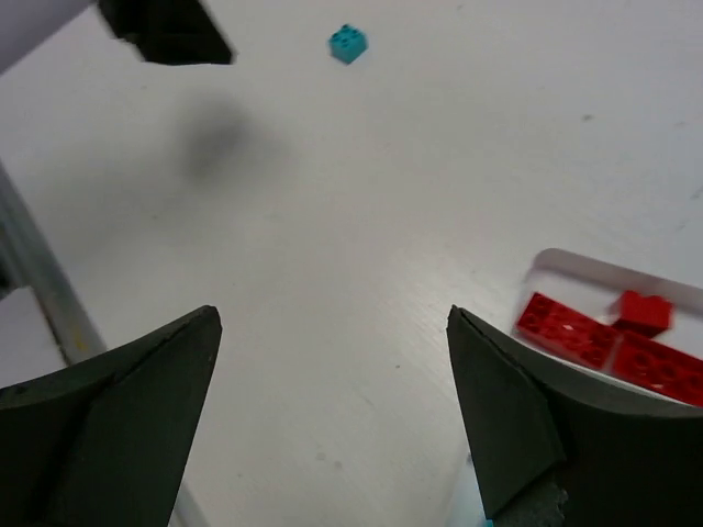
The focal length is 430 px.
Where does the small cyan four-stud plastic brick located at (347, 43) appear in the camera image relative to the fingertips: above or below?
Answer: In the camera image, the small cyan four-stud plastic brick located at (347, 43) is above the fingertips.
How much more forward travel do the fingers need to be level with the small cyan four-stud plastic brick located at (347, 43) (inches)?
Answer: Something like 16.3 in.
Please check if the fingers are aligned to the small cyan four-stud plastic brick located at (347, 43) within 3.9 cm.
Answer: no
